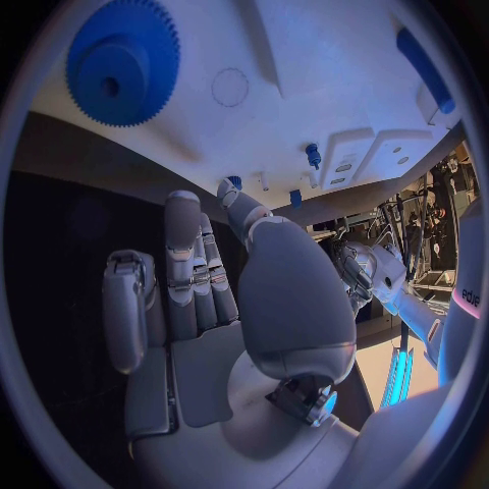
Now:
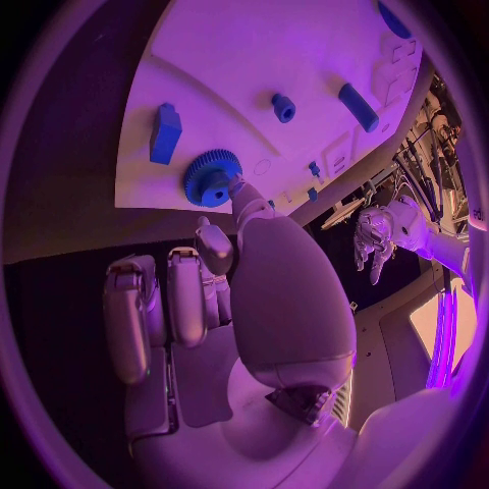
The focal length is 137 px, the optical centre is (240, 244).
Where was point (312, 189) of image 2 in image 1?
[296, 192]
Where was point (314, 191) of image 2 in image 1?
[299, 195]
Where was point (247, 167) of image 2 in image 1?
[202, 71]
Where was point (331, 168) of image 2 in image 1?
[331, 172]
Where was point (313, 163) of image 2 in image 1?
[313, 146]
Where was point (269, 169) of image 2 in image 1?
[246, 106]
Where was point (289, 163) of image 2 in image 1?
[283, 118]
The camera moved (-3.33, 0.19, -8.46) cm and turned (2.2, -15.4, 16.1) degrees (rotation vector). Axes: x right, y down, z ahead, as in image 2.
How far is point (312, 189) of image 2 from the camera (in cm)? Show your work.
In image 1: (296, 192)
Lens distortion: too large to triangulate
Depth by eye ≈ 27.6 cm
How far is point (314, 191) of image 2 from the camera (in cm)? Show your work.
In image 1: (299, 195)
Lens distortion: too large to triangulate
Depth by eye ≈ 27.3 cm
